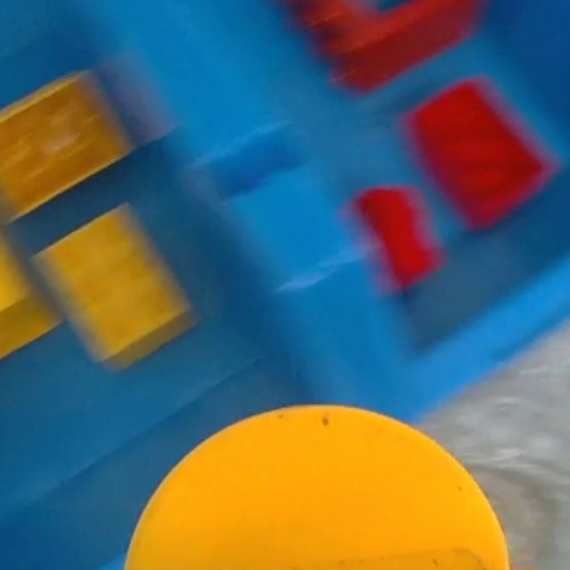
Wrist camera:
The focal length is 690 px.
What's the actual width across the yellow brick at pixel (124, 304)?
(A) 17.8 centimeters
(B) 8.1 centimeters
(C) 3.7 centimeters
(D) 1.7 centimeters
C
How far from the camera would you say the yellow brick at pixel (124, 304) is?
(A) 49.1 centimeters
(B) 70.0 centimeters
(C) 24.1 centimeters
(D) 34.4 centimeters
C
